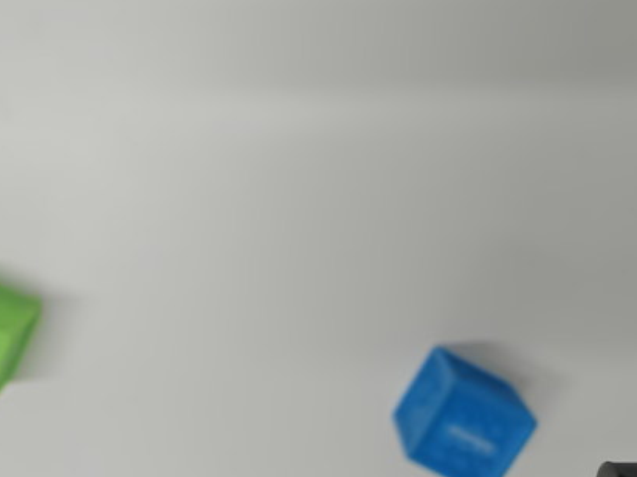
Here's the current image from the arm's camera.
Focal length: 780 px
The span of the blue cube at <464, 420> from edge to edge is 0.075 metres.
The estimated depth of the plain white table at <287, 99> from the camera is 0.430 metres.
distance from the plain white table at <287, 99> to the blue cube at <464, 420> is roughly 0.199 metres
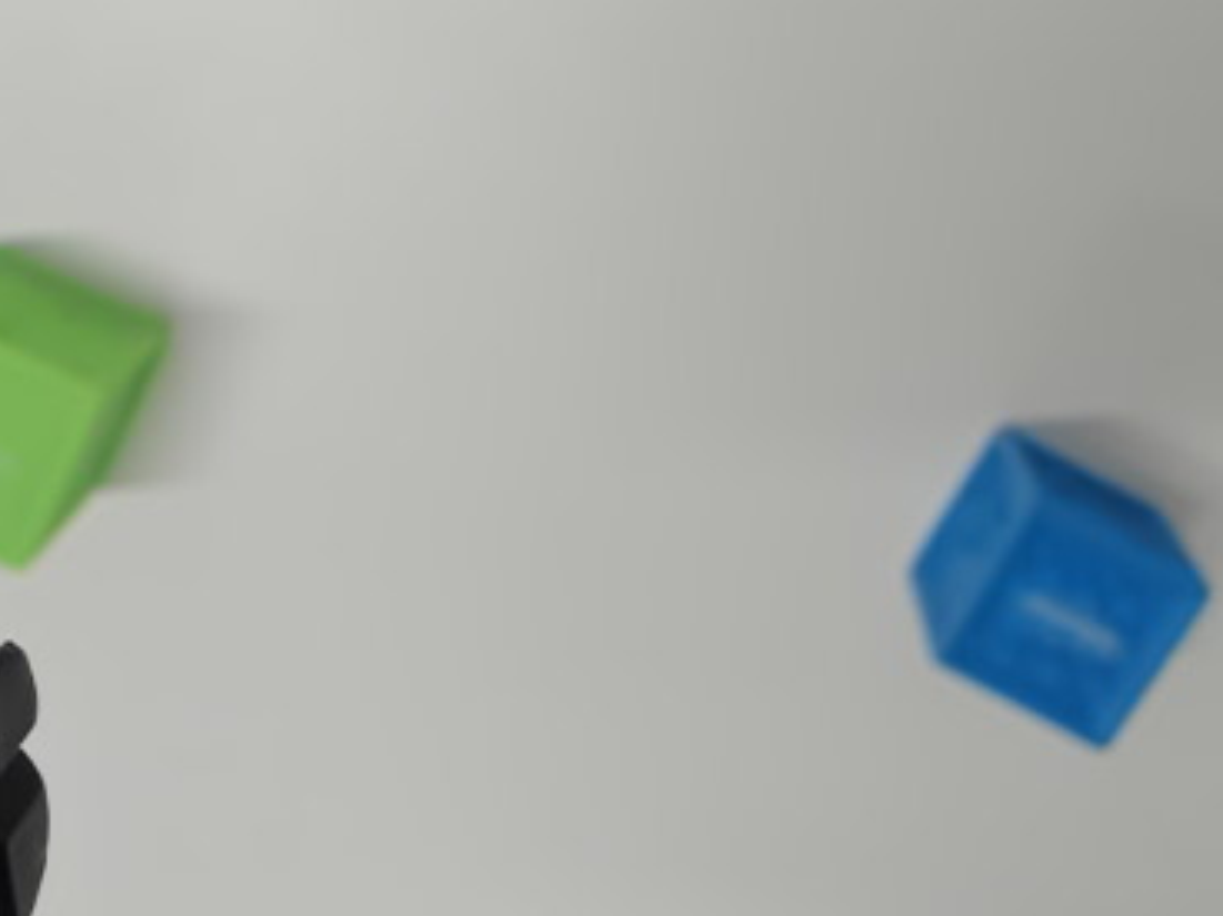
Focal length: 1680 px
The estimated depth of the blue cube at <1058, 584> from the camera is 0.434 metres.
